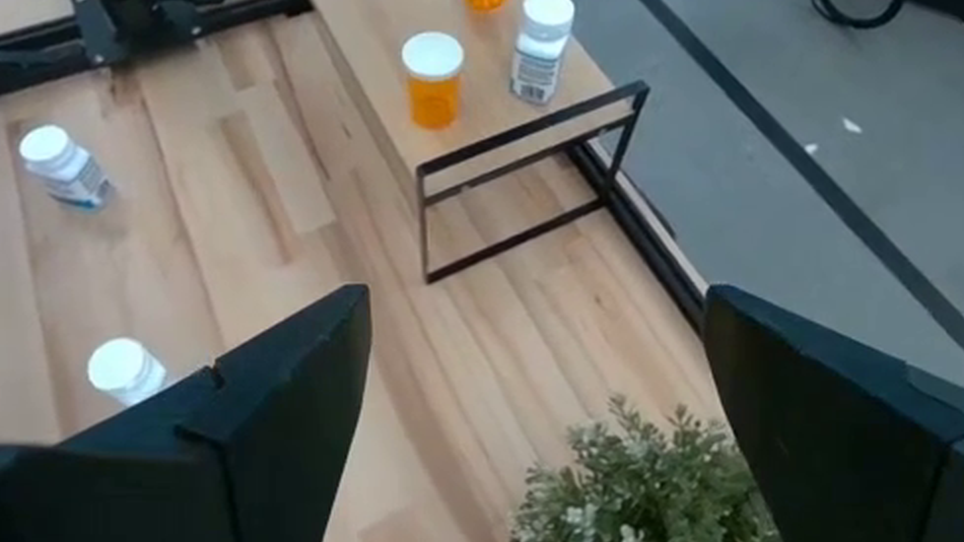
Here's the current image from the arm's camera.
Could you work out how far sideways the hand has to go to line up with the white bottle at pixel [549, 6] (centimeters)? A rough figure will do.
That's 4 centimeters to the right.

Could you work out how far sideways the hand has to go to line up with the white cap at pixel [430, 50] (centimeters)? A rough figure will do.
That's 5 centimeters to the left.

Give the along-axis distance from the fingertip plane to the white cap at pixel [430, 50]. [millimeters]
The white cap at pixel [430, 50] is 389 millimeters ahead.

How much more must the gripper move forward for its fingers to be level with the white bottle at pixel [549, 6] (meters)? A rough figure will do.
About 0.41 meters along the axis.

